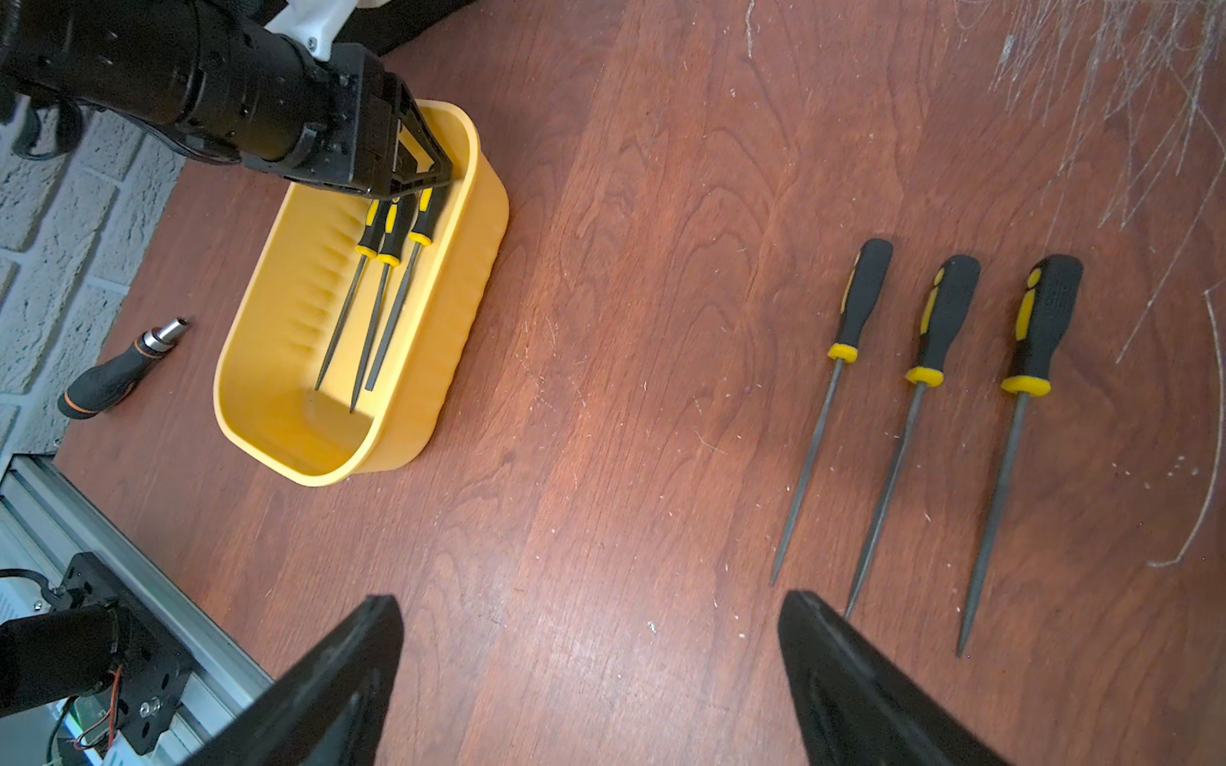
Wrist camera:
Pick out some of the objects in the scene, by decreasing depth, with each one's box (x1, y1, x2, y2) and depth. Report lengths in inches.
- black screwdriver handle: [57, 319, 188, 419], 17.0 in
- black screwdriver handle: [409, 184, 450, 248], 13.3 in
- yellow plastic bin: [213, 101, 509, 486], 12.9 in
- black screwdriver handle: [828, 239, 893, 364], 8.7 in
- black screwdriver handle: [905, 255, 981, 387], 8.1 in
- black screwdriver handle: [1002, 255, 1084, 396], 7.5 in

